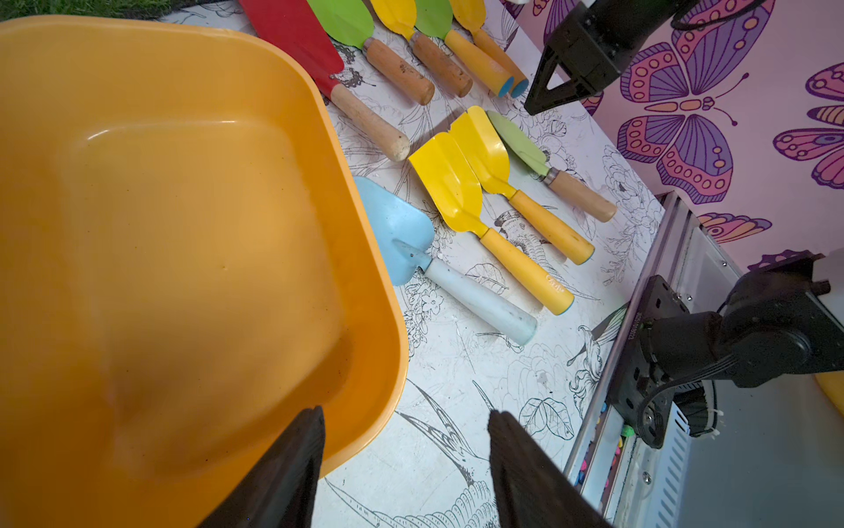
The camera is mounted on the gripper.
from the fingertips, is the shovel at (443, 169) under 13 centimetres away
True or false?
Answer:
false
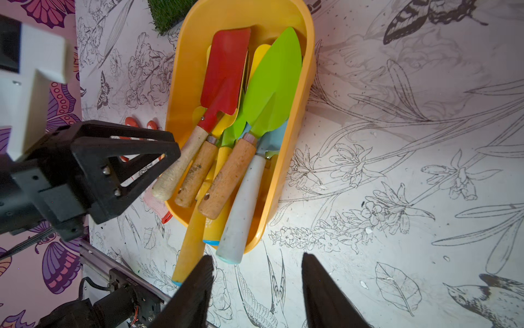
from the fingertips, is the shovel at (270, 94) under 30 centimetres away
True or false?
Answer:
true
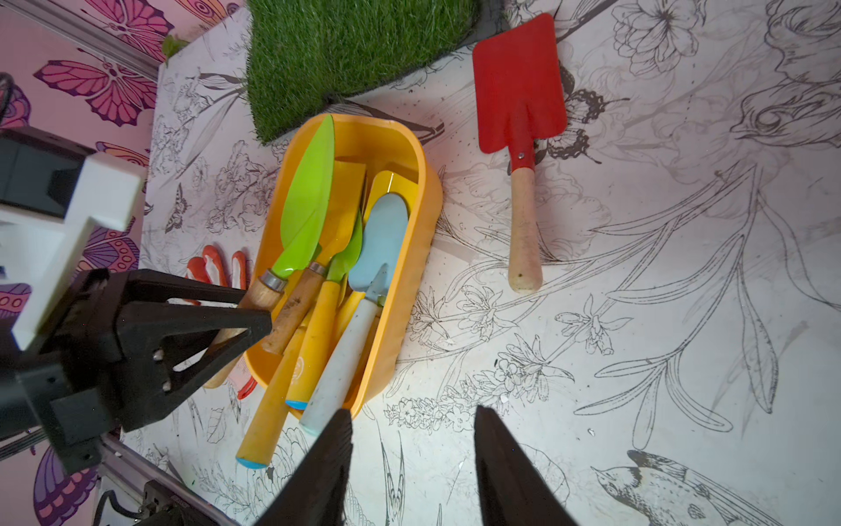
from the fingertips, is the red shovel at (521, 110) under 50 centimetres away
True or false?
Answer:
true
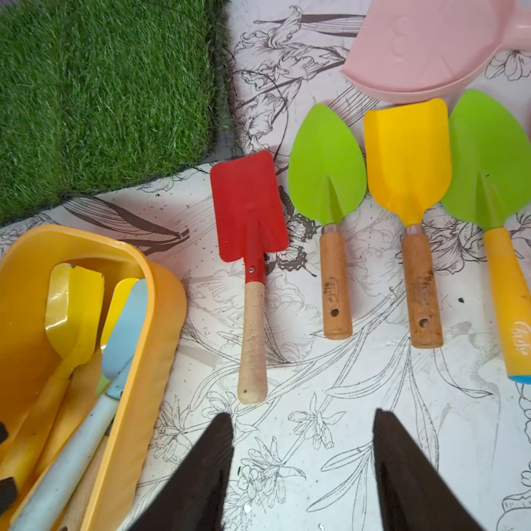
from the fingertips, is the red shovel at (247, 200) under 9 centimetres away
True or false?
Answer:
false
